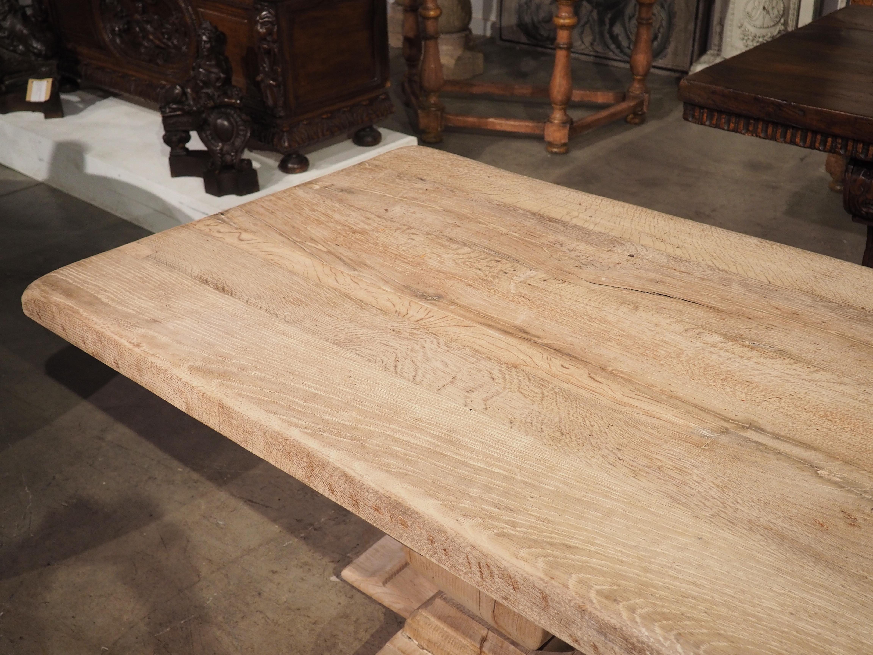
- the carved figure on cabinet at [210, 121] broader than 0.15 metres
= yep
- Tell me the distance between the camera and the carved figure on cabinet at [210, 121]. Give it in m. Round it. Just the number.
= 3.4
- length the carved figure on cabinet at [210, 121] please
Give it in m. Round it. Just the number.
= 0.5
